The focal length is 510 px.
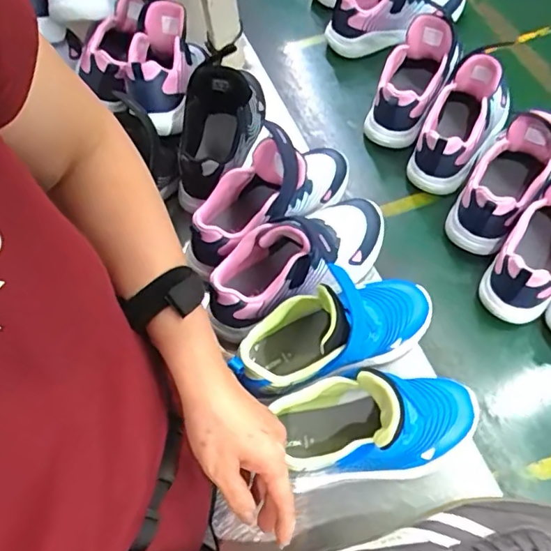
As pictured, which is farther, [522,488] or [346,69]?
[346,69]

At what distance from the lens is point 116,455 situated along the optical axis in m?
0.310

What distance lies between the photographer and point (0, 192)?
0.764ft

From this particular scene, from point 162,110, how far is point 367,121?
0.288 meters

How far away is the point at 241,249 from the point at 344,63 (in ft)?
1.497

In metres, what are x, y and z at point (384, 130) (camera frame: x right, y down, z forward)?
(0.151, -0.201, 0.710)

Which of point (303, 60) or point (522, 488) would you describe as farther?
point (303, 60)

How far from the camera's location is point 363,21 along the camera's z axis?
78.9 cm

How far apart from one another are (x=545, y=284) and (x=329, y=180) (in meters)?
0.263

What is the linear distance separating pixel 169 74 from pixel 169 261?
335 millimetres

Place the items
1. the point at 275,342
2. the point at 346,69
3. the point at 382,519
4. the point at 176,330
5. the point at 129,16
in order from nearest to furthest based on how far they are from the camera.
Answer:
the point at 176,330
the point at 382,519
the point at 275,342
the point at 129,16
the point at 346,69

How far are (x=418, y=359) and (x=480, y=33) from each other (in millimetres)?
667

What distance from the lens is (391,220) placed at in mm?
691

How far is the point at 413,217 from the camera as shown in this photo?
2.259 ft

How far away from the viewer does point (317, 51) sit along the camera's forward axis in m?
0.841

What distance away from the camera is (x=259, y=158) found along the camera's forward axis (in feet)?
1.892

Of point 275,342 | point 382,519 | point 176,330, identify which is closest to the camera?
point 176,330

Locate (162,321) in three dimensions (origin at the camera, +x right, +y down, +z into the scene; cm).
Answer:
(-8.1, 3.3, 36.7)

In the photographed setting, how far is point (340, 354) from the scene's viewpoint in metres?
0.475

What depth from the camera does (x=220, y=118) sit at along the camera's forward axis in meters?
0.695

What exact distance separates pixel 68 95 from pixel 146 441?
0.785ft

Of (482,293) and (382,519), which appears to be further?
(482,293)

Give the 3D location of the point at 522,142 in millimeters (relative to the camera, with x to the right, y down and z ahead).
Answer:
(303, -163, 632)
